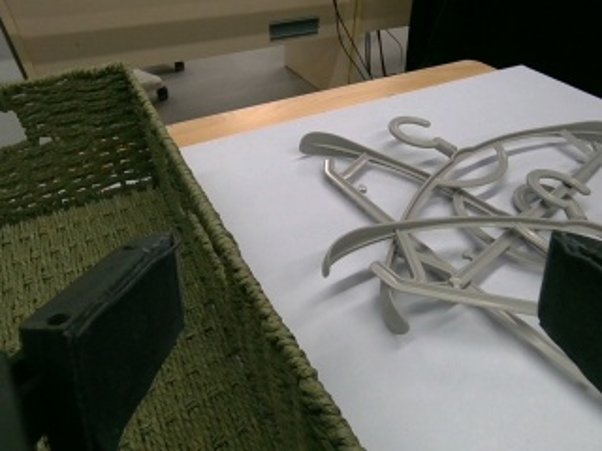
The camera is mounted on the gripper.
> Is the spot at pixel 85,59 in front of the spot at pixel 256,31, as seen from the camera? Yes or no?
Yes.
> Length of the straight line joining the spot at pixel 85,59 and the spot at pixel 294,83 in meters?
1.00 m.
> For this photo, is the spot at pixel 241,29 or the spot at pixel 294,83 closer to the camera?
The spot at pixel 241,29.
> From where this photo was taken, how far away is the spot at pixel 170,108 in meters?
1.82 m.
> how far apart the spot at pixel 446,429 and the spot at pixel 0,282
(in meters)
0.32 m.
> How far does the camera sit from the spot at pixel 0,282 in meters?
0.30 m.
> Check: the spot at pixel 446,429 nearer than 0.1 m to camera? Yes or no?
No.
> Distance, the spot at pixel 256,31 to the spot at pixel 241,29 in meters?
0.06 m.
